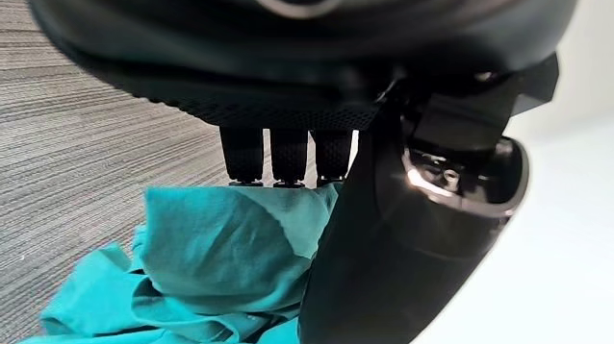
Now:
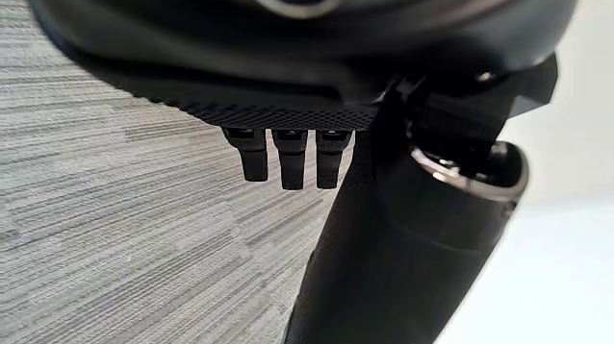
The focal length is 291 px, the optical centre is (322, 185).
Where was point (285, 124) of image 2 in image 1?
on the gripper
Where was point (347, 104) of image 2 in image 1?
on the gripper
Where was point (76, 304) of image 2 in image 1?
out of view
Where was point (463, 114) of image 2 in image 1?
on the gripper
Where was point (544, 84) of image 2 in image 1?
on the gripper
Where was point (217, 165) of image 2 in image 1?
[122, 145]
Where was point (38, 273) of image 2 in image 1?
out of view
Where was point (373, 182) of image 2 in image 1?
on the gripper
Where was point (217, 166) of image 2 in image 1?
[122, 146]
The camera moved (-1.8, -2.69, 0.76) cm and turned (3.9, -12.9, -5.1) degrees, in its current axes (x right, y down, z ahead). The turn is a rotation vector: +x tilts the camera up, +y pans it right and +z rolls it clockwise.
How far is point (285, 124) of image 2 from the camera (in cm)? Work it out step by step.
Match in image 1: it moves with the camera, so can't triangulate
Estimated depth ≈ 9.2 cm
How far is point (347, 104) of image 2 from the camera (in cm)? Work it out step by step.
Match in image 1: it moves with the camera, so can't triangulate
Estimated depth ≈ 6.6 cm
